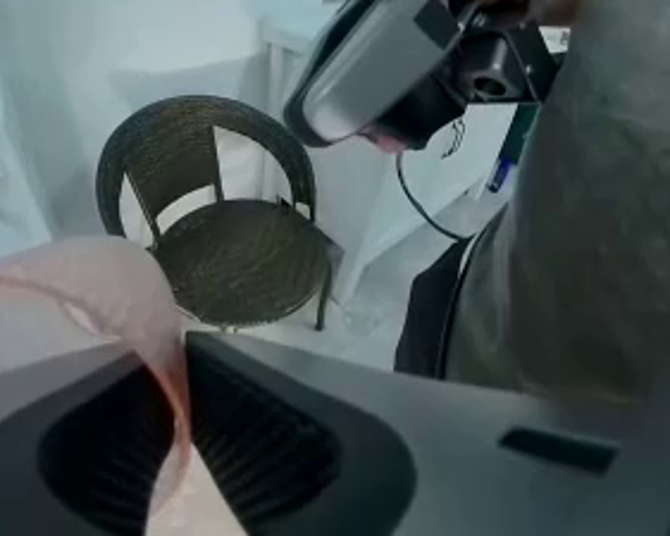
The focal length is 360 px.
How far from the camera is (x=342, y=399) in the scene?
3.24 inches

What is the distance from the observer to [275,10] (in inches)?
34.81

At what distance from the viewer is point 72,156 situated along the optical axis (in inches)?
28.69

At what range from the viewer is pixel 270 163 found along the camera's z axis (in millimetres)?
1217

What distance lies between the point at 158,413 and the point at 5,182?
586 millimetres

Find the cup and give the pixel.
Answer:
(22, 315)

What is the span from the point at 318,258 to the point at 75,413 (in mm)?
826

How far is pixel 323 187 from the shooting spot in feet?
3.69

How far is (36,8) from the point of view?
43.1 centimetres

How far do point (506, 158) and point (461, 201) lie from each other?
34.2cm

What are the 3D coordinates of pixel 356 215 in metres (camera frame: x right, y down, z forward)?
(0.063, -0.146, 1.073)

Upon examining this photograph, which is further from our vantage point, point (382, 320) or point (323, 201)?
point (382, 320)

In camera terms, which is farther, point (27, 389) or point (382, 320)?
point (382, 320)

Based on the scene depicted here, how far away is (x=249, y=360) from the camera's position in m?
0.10

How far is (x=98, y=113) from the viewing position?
70.5 cm

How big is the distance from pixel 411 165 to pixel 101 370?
3.259ft

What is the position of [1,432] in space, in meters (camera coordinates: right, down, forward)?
(-0.058, 0.038, 0.050)

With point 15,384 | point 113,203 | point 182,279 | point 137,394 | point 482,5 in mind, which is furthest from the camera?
point 182,279
